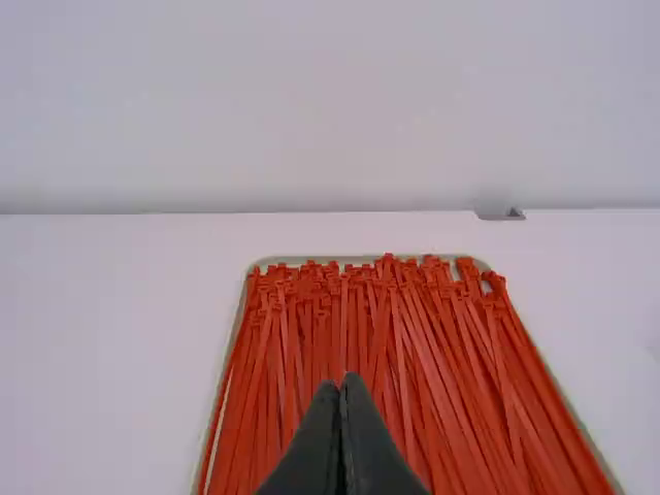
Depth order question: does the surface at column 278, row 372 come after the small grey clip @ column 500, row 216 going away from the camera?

nope

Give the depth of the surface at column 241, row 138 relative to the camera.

53.4cm

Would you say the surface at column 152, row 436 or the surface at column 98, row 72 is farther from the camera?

the surface at column 98, row 72

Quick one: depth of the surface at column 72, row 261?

45.3cm

